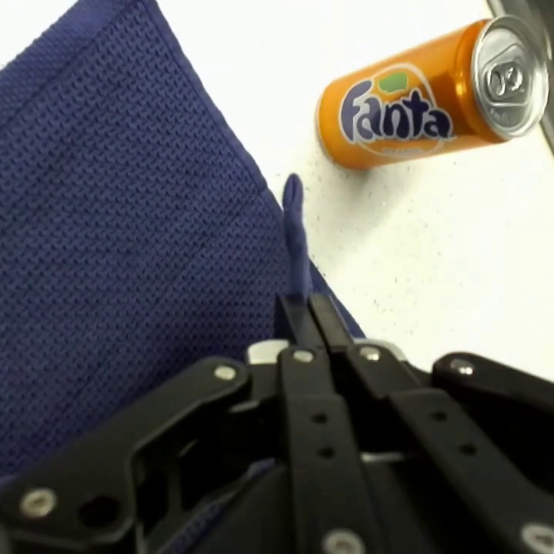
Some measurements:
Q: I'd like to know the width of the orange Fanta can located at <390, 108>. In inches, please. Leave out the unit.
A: 2
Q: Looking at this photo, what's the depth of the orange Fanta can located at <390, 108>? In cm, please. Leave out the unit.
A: 28
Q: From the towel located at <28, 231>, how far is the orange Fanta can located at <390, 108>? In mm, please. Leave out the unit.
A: 184
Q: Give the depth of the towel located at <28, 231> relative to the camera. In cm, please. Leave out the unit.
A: 25
